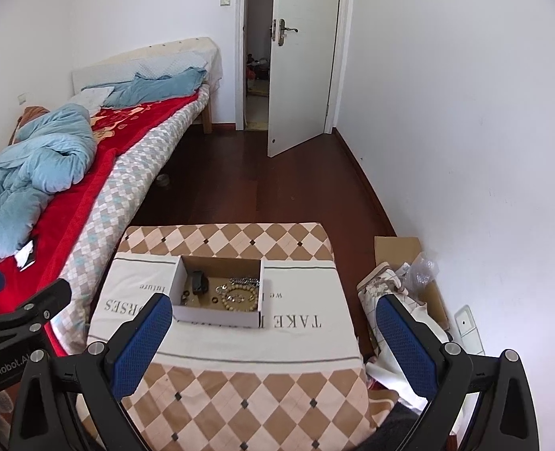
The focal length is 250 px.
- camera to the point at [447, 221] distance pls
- 0.79 meters
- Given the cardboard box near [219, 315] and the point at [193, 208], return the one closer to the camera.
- The cardboard box near [219, 315]
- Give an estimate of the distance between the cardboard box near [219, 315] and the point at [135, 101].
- 1.85 meters
